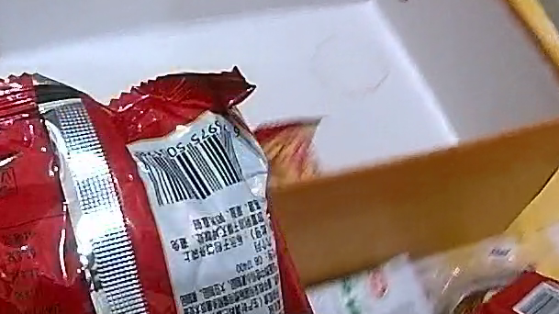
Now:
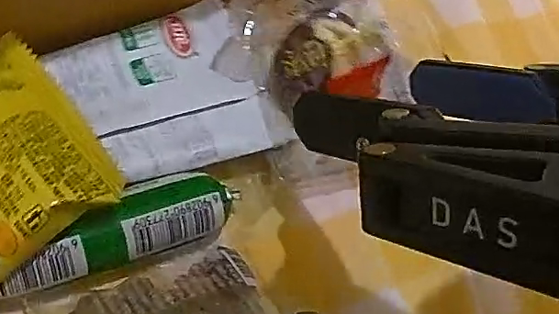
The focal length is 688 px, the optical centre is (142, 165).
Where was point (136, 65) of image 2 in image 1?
[349, 304]
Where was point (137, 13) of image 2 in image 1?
[354, 267]
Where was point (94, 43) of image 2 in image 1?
[323, 286]
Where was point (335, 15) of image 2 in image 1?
[478, 275]
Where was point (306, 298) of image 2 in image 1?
out of view
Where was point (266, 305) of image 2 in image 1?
out of view
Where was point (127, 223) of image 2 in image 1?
out of view
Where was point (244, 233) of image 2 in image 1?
out of view
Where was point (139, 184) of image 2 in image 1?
out of view
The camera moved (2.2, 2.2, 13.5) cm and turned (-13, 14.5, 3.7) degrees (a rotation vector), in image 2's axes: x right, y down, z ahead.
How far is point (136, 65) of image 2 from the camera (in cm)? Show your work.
Match in image 1: (349, 304)
Lens distortion: too large to triangulate
Depth ≈ 23.6 cm
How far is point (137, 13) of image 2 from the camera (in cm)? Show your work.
Match in image 1: (354, 267)
Lens distortion: too large to triangulate
Depth ≈ 24.0 cm
